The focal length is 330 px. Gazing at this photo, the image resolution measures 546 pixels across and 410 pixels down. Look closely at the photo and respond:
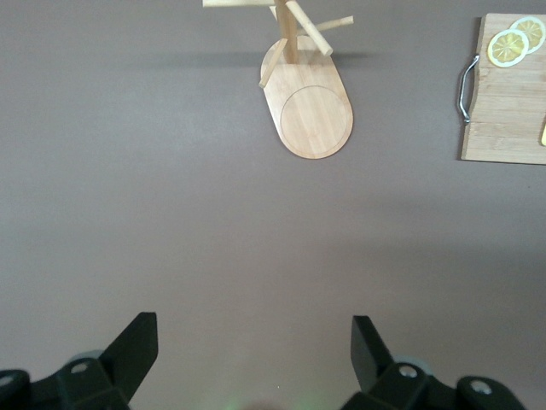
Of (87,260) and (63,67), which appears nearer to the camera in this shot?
(63,67)

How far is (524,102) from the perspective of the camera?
0.56 metres

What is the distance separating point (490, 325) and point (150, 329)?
0.70 m

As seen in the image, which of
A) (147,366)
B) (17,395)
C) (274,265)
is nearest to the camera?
(17,395)

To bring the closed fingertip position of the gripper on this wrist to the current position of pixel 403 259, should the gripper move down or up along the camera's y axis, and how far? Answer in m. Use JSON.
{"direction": "down", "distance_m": 0.034}

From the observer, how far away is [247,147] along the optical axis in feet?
2.02

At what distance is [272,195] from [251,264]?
14.3 cm

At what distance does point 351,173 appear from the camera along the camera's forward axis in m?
0.61

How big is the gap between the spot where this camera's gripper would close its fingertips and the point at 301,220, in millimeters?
472

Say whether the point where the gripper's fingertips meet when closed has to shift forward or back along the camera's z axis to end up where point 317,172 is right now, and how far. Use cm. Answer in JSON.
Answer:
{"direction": "forward", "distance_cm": 45.1}

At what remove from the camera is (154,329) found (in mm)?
153

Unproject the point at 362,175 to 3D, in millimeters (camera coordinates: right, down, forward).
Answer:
(160, -61, 610)

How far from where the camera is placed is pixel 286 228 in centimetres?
63.5

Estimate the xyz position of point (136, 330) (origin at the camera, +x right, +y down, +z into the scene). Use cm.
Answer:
(-5.6, 4.9, 13.2)

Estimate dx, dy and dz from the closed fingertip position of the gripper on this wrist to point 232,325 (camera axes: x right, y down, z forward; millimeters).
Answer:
(-78, 175, 509)

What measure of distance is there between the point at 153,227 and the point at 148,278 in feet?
0.35

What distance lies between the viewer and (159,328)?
68.6cm

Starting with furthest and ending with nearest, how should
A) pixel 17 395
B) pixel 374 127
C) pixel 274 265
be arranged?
1. pixel 274 265
2. pixel 374 127
3. pixel 17 395

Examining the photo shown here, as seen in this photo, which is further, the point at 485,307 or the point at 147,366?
the point at 485,307

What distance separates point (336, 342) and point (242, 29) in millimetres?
621

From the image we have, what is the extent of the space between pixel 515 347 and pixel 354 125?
21.01 inches

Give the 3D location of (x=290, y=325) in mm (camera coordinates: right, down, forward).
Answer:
(30, 236, 665)

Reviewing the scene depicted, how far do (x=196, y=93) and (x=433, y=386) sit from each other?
0.60 m

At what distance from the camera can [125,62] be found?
1.993ft

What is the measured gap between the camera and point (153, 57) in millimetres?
603

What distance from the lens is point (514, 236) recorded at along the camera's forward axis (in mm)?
608

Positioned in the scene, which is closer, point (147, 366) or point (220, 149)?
point (147, 366)
